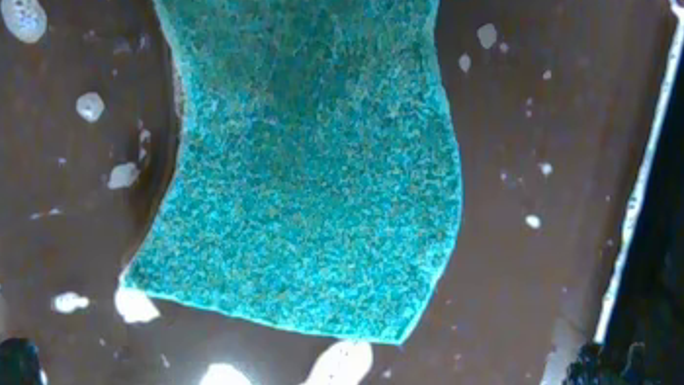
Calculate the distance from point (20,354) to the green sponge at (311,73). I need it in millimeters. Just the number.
92
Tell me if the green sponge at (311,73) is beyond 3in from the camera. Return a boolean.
True
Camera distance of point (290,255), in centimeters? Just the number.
16.4
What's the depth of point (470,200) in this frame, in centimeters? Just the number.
16.8
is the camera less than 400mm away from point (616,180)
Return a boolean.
True
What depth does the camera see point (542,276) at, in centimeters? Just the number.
17.6
